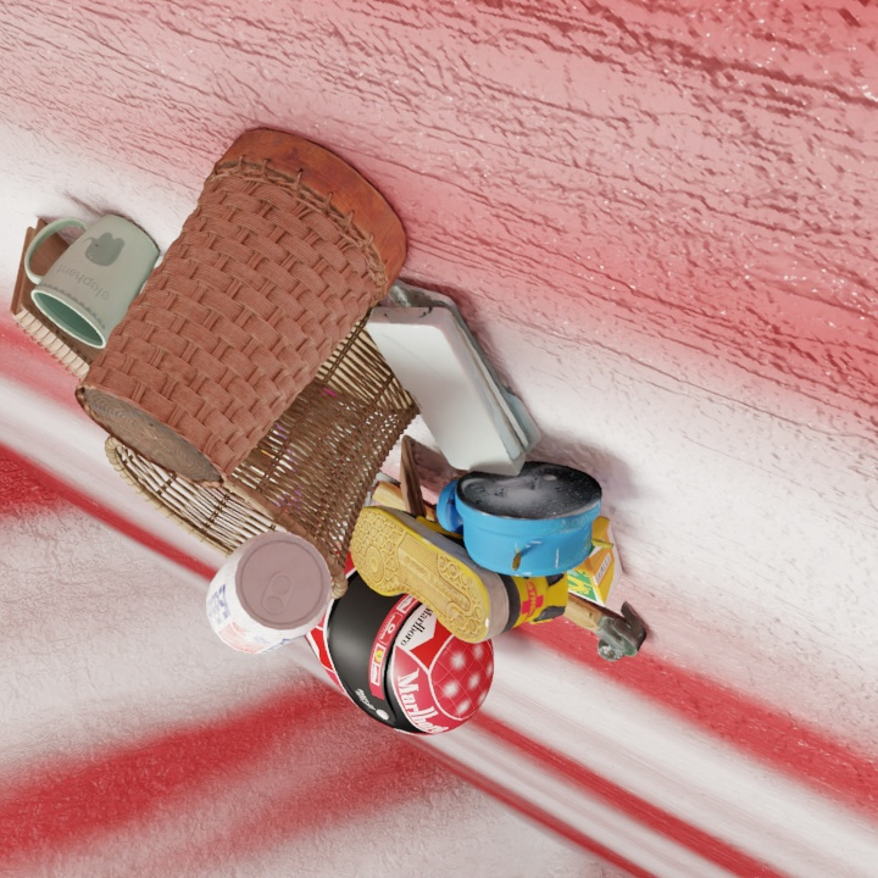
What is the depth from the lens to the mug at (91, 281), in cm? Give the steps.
Opposite edges: (126, 217), (55, 326)
Real span parallel to the image plane: about 12.0 cm
Span in the image = sqrt((126 - 55)^2 + (326 - 217)^2) = 130 px
Focal length: about 1120 px
Distance from the camera = focal length * real span / span in the image = 1120 * 12.0 / 130 = 103.4 cm
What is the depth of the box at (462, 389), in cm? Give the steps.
Opposite edges: (390, 287), (517, 473)
Real span parallel to the image plane: about 17.5 cm
Span in the image = sqrt((517 - 390)^2 + (473 - 287)^2) = 225 px
Distance from the camera = focal length * real span / span in the image = 1120 * 17.5 / 225 = 87.1 cm
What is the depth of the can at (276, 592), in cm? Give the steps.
Opposite edges: (206, 592), (331, 592)
Real span parallel to the image plane: about 9.2 cm
Span in the image = 331 - 206 = 125 px
Distance from the camera = focal length * real span / span in the image = 1120 * 9.2 / 125 = 82.4 cm
